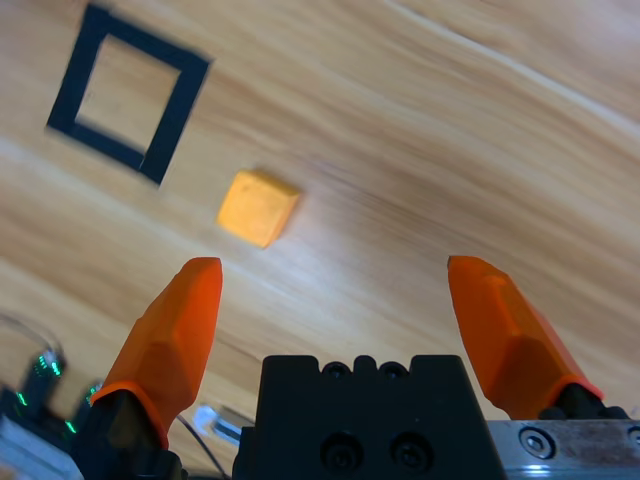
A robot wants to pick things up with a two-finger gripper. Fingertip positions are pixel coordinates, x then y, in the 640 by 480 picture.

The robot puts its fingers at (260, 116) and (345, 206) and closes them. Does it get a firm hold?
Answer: No

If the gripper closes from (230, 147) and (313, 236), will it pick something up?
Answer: Yes

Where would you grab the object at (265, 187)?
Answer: [[223, 187], [299, 227]]

